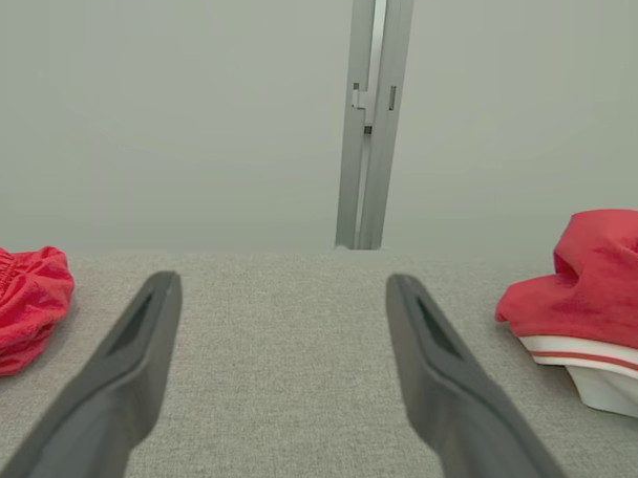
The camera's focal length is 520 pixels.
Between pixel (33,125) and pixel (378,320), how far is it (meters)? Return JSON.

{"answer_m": 0.63}

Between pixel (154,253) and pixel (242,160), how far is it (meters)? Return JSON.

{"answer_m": 0.32}

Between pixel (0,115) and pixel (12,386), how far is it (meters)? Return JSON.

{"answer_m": 0.58}

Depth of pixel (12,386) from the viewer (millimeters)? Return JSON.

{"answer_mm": 299}

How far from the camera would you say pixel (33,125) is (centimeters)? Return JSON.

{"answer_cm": 74}

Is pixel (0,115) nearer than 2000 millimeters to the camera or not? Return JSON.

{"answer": true}

